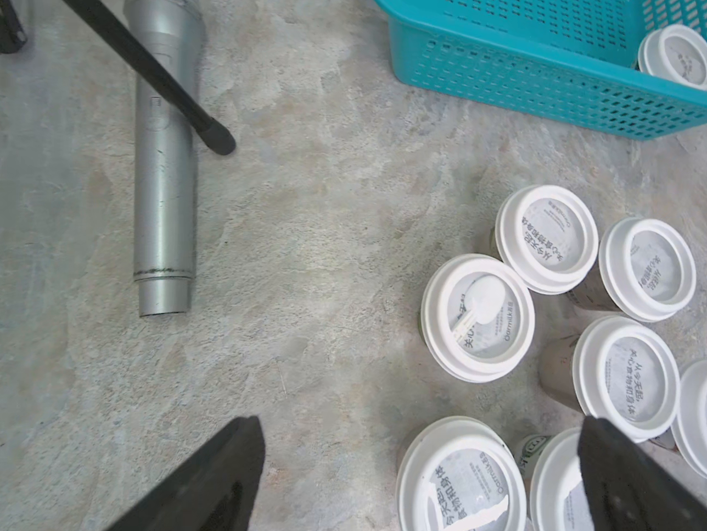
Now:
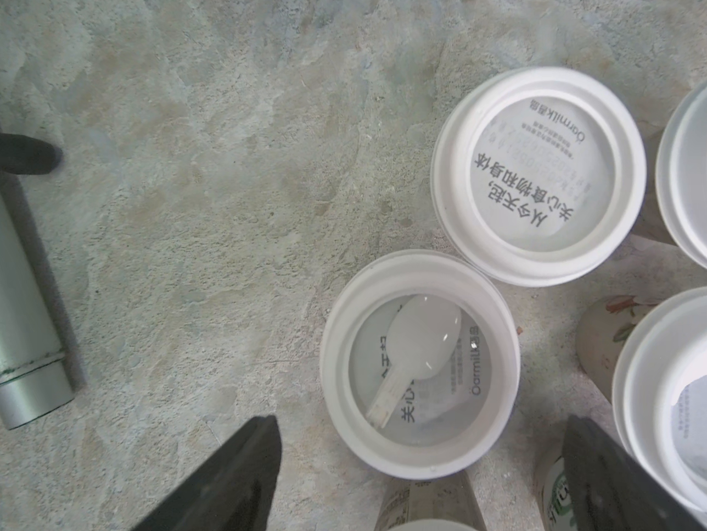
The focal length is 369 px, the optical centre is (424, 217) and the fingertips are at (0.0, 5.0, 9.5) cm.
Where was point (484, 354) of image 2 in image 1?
[516, 317]
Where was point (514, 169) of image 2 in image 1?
[538, 229]
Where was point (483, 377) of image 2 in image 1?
[513, 330]
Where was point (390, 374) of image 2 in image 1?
[464, 315]
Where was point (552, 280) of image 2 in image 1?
[553, 288]
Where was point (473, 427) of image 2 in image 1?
[504, 354]
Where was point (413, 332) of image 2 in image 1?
[482, 294]
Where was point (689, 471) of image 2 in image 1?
[611, 406]
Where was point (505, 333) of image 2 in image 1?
[529, 308]
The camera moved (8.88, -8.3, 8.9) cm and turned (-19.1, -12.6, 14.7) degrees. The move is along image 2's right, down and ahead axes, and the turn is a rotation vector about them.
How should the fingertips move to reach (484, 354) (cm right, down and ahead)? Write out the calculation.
In image 1: (516, 317)
Lens distortion: small
Without the rotation = (516, 317) rotated by (19.1, 12.6, -14.7) degrees = (614, 156)
Shift in y = 156 - 354 = -198 px
Pixels from centre = 156 - 217 = -61 px
Depth = (focal length · move down - pixels from centre · move ahead) / shift = (369 · (-8.3) - (-61) · 8.9) / (-198) = (-3062.7 - (-542.9)) / (-198) = -2519.8 / (-198) = 12.7 cm
Right of the camera ≈ 2.1 cm
Down from the camera ≈ 4.4 cm
Offset = (right, down, depth) - fingertips = (2.1, 4.4, 12.7) - (0.0, 5.0, 9.5) = (2.1, -0.6, 3.2) cm
Between the fingers? no
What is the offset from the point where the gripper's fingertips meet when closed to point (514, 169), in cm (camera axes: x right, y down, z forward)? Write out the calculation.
In image 1: (538, 229)
Lens distortion: small
Without the rotation = (538, 229) rotated by (19.1, 12.6, -14.7) degrees = (628, 51)
Shift in y = 51 - 169 = -118 px
Pixels from centre = 51 - 217 = -166 px
Depth = (focal length · move down - pixels from centre · move ahead) / shift = (369 · (-8.3) - (-166) · 8.9) / (-118) = (-3062.7 - (-1477.4)) / (-118) = -1585.3 / (-118) = 13.4 cm
Right of the camera = (x - centre x) · depth / focal length = (514 - 424) · 13.4 / 369 = 3.3 cm
Down from the camera = (y - centre y) · depth / focal length = (169 - 217) · 13.4 / 369 = -1.7 cm
Offset = (right, down, depth) - fingertips = (3.3, -1.7, 13.4) - (0.0, 5.0, 9.5) = (3.3, -6.7, 3.9) cm
Between the fingers? no
